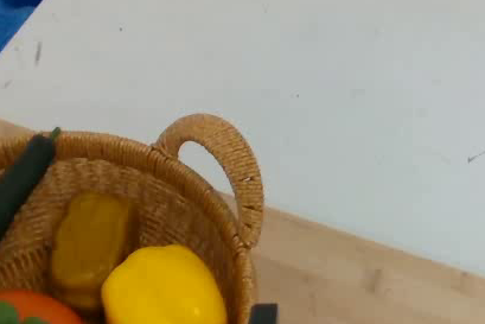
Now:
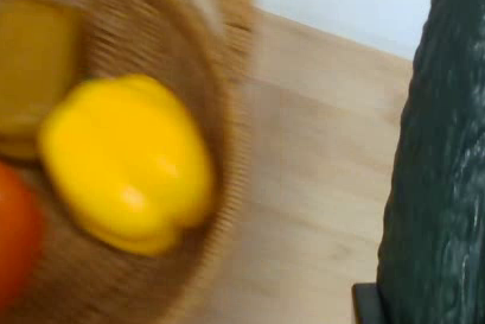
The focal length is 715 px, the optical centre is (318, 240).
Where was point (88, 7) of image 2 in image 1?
[140, 202]
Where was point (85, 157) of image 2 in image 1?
[133, 301]
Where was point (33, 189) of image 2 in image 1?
out of view
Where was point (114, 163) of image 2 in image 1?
[154, 306]
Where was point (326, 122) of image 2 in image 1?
[317, 288]
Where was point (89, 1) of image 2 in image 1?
[142, 198]
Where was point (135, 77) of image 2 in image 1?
[174, 246]
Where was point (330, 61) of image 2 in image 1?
[320, 243]
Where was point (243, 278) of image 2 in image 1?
out of view
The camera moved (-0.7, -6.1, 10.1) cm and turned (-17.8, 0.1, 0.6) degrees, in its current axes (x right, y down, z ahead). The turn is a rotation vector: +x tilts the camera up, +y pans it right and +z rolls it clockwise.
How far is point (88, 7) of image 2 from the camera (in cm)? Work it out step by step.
In image 1: (140, 202)
Lens distortion: small
With the camera's turn undone = (140, 202) rotated by (17.8, -0.1, -0.6) degrees = (125, -30)
Disparity in x = 125 - 88 = 37 px
Pixels from centre = 125 - 318 = -193 px
Depth = (focal length × move right - pixels from centre × move ahead) / disparity = (715 × (-0.7) - (-193) × 10.1) / 37 = (-500.5 - (-1949.3)) / 37 = 1448.8 / 37 = 39.2 cm
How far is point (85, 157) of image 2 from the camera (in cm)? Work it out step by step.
In image 1: (133, 301)
Lens distortion: small
With the camera's turn undone = (133, 301) rotated by (17.8, -0.1, -0.6) degrees = (127, 78)
Disparity in y = 78 - 157 = -79 px
Pixels from centre = 78 - 240 = -162 px
Depth = (focal length × move down - pixels from centre × move ahead) / disparity = (715 × (-6.1) - (-162) × 10.1) / (-79) = (-4361.5 - (-1636.2)) / (-79) = -2725.3 / (-79) = 34.5 cm
